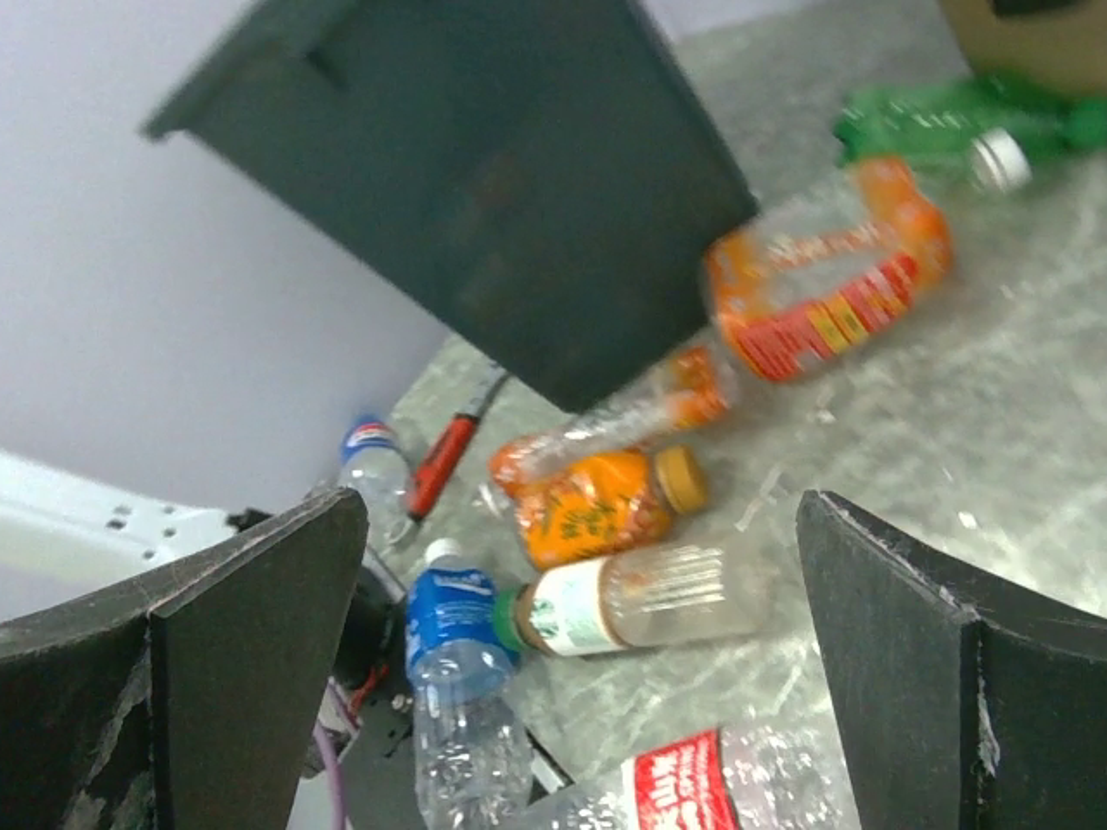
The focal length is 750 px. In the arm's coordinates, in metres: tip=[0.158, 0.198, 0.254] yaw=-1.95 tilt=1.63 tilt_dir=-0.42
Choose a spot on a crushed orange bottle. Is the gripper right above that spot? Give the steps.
Crushed orange bottle: pixel (824, 286)
Going straight down, the gripper lands at: (986, 814)
Error right in the picture: about 0.013 m (measured in the arm's xy plane; from this camera angle, the point appears left of the landing spot)
Error up in the picture: about 0.272 m
Picture right, in the arm's axes = (cos(yaw), sin(yaw)) = (cos(-1.95), sin(-1.95)) = (-0.370, -0.929)
Picture up, in the arm's axes = (-sin(yaw), cos(yaw)) = (0.929, -0.370)
Move = error right * picture right + error up * picture up = 0.013 * (-0.370, -0.929) + 0.272 * (0.929, -0.370) = (0.248, -0.113) m
New position = tip + move = (0.158, 0.198) + (0.248, -0.113) = (0.406, 0.085) m
Length of the move = sqrt(0.248^2 + (-0.113)^2) = 0.273 m
Lined up (within 0.02 m)? 0.273 >= 0.02, so no
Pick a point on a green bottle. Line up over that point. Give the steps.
Green bottle: pixel (938, 120)
Going straight down, the gripper lands at: (986, 814)
Error right in the picture: about 0.111 m (measured in the arm's xy plane; from this camera angle, the point appears left of the landing spot)
Error up in the picture: about 0.364 m
Picture right, in the arm's axes = (cos(yaw), sin(yaw)) = (cos(-1.95), sin(-1.95)) = (-0.370, -0.929)
Picture up, in the arm's axes = (-sin(yaw), cos(yaw)) = (0.929, -0.370)
Move = error right * picture right + error up * picture up = 0.111 * (-0.370, -0.929) + 0.364 * (0.929, -0.370) = (0.297, -0.238) m
New position = tip + move = (0.158, 0.198) + (0.297, -0.238) = (0.455, -0.040) m
Length of the move = sqrt(0.297^2 + (-0.238)^2) = 0.381 m
Lined up before moving (within 0.02 m)? 0.381 >= 0.02, so no
